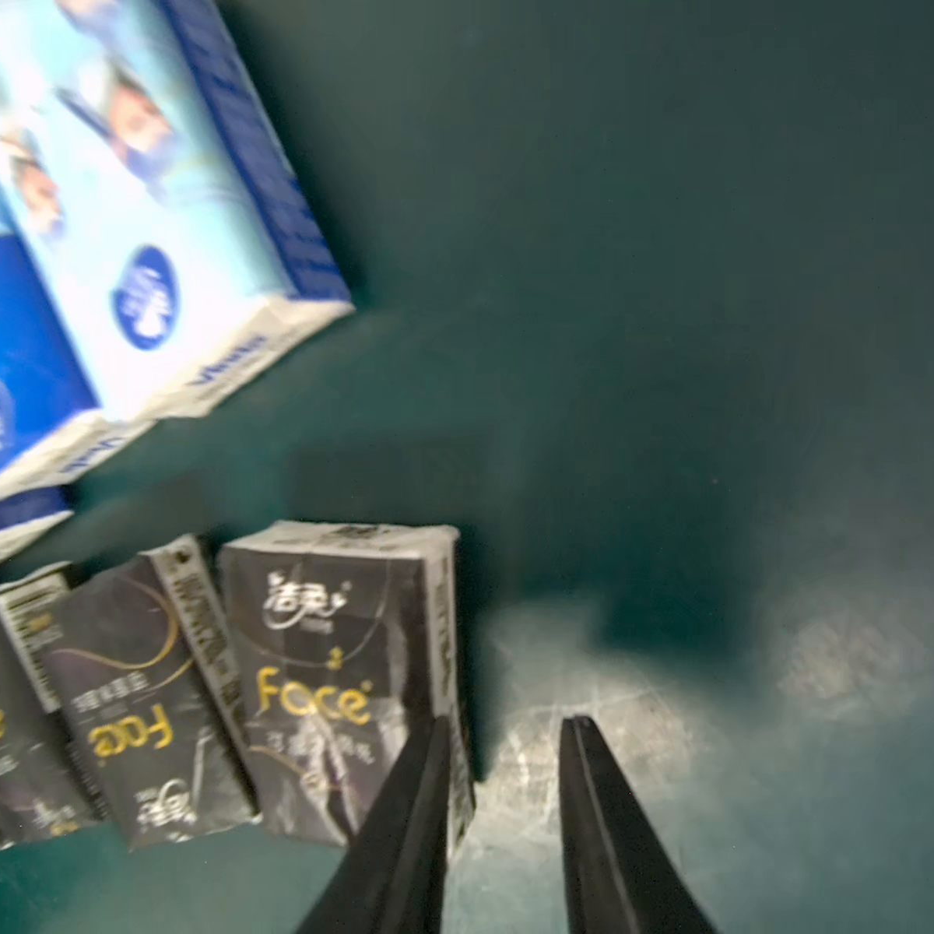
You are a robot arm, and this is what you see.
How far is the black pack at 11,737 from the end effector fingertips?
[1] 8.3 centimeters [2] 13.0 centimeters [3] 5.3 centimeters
2
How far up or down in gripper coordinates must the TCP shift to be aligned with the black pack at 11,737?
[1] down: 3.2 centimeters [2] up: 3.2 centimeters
1
